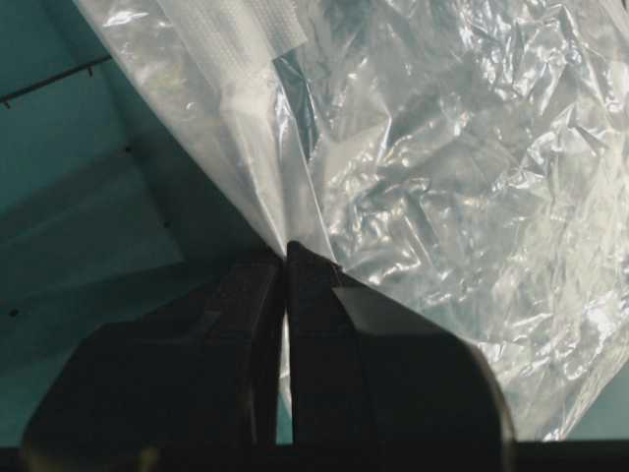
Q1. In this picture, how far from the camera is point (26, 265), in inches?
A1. 4.4

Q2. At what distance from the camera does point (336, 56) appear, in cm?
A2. 16.9

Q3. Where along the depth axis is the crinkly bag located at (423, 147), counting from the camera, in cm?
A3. 18.2

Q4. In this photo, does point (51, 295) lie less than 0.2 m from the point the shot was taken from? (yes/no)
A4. Yes.

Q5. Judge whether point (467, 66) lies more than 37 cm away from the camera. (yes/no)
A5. No.

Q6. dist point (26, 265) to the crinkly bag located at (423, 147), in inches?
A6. 4.5

